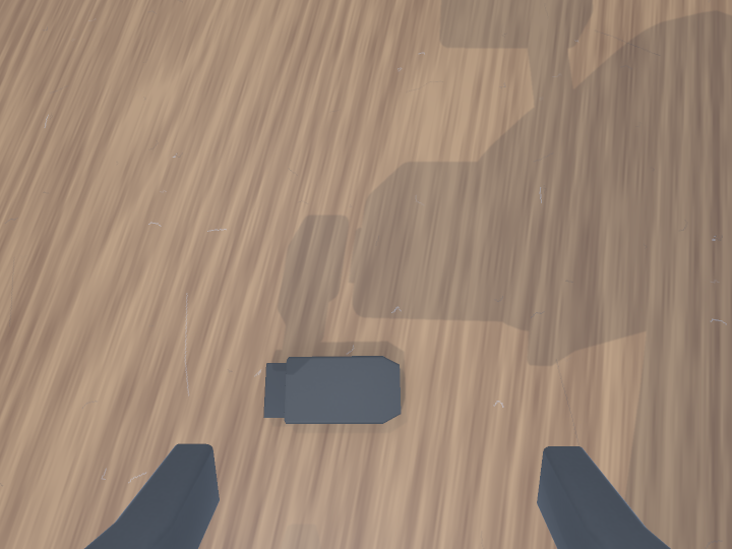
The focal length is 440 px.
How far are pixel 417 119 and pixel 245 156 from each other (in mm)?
74

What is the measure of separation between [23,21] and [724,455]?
0.343 m

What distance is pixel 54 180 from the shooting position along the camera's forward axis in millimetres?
190

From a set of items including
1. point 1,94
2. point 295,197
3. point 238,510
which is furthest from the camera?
point 1,94

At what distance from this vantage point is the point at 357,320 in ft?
0.544

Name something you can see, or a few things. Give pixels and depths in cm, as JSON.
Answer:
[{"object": "plug", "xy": [332, 389], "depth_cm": 15.3}]

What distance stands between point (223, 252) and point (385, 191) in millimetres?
69

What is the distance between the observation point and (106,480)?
156mm

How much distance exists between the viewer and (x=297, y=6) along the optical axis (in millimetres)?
206

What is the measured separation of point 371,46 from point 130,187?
121mm

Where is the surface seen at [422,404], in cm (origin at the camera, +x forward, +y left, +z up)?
(15.6, -2.0, -4.6)

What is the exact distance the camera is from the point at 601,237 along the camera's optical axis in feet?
0.552

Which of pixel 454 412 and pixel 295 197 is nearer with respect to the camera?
pixel 454 412

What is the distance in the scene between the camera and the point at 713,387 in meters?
0.152

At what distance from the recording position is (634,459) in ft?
0.485

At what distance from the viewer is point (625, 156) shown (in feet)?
0.579

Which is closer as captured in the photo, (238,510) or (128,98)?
(238,510)

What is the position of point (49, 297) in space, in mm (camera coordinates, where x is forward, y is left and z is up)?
(176, 125, -9)
